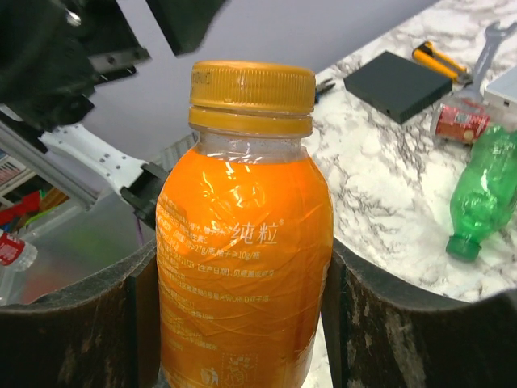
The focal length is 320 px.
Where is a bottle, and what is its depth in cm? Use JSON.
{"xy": [245, 234], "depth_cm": 8.4}
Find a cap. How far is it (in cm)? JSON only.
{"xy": [252, 97], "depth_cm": 8.3}
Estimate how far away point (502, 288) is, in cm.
32.2
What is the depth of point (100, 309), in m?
0.07
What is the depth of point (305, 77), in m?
0.09
